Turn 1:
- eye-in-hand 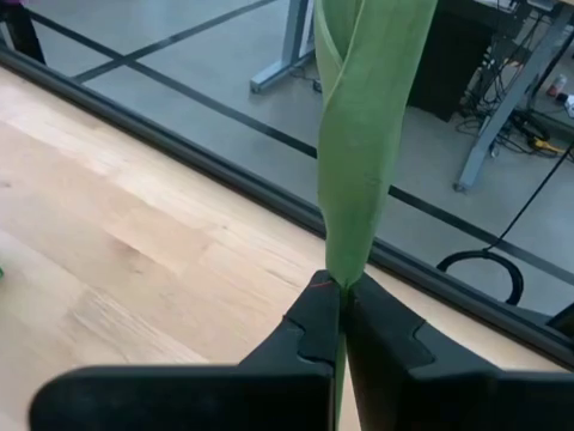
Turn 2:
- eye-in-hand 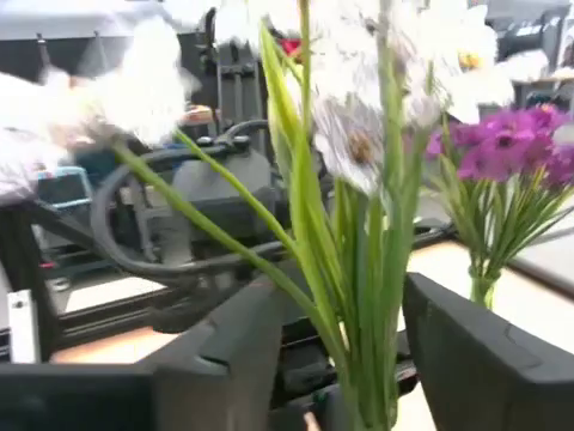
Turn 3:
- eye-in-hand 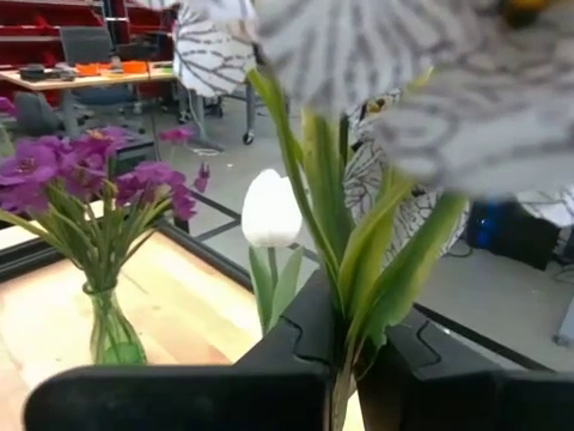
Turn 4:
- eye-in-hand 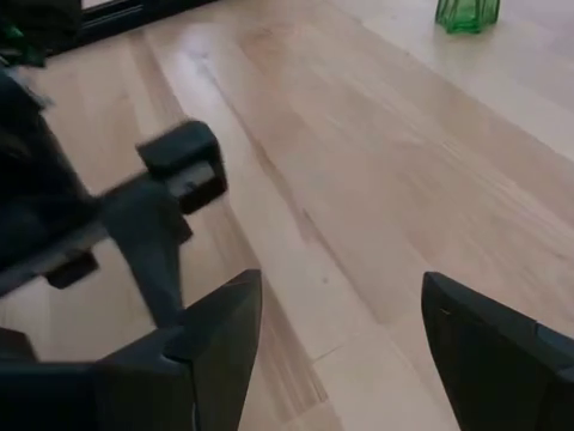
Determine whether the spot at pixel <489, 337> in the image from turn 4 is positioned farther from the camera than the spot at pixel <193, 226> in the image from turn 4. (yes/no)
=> no
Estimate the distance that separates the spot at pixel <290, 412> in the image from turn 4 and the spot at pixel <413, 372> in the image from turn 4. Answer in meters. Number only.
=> 0.07
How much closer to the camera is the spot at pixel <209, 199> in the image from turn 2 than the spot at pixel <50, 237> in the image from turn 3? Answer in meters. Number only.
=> 0.17
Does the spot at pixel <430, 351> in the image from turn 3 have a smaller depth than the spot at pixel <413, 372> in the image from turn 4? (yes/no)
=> yes
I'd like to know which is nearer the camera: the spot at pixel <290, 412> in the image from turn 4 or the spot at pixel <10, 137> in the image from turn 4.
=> spot at pixel <10, 137> in the image from turn 4
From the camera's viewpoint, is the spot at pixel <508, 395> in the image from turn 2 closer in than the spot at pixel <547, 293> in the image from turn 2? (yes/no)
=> yes
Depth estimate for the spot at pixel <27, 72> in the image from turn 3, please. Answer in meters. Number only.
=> 2.80
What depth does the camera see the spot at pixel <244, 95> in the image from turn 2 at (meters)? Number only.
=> 0.37
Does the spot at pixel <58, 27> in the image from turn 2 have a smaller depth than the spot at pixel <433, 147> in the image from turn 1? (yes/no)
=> no
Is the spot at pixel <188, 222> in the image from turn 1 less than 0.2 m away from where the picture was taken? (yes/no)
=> no
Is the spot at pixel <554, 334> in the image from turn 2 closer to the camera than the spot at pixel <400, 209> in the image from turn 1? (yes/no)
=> yes
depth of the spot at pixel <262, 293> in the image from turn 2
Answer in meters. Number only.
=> 0.09
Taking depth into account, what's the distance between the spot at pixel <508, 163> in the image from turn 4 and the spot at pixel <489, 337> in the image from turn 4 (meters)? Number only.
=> 0.25
